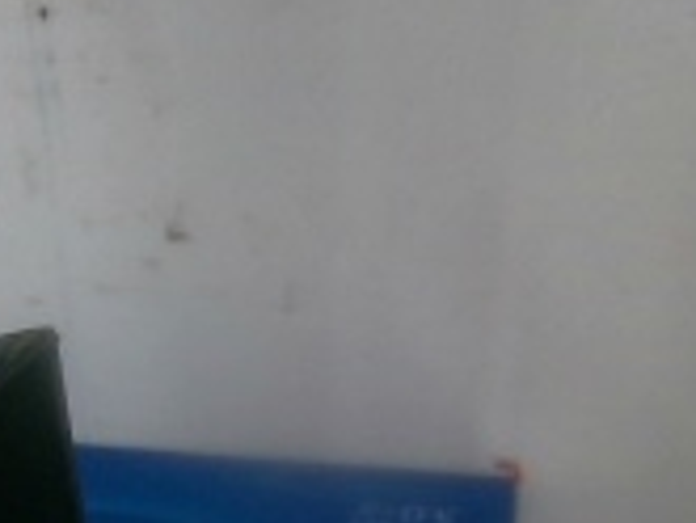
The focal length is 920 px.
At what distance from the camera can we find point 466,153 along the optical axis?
27.8 centimetres

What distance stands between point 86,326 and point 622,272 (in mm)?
179

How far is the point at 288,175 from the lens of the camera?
0.289m

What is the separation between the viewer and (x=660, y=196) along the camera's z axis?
0.888ft

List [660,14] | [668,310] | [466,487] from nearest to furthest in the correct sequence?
[660,14] → [668,310] → [466,487]

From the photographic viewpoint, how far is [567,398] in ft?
0.969

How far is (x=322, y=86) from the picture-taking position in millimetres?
279

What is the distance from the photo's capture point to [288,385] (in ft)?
1.022

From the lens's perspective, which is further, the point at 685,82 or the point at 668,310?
the point at 668,310

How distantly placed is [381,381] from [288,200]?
0.221ft

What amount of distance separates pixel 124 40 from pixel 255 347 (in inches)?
4.09

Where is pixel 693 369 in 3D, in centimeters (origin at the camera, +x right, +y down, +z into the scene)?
(11.2, 3.5, 28.5)

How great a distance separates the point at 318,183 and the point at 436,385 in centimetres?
7.7

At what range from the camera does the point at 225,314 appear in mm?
308

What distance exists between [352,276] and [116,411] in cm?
10.0

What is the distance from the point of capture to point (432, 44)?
0.886 feet

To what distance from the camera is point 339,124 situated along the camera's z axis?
11.10 inches

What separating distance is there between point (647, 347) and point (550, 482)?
5.9cm

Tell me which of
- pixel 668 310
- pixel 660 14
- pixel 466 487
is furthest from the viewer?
pixel 466 487

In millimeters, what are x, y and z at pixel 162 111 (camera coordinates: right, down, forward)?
(-56, -45, 291)

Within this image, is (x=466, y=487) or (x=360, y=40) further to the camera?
(x=466, y=487)

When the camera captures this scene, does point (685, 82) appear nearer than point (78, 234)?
Yes

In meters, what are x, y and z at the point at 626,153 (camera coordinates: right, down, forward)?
(0.083, -0.032, 0.269)
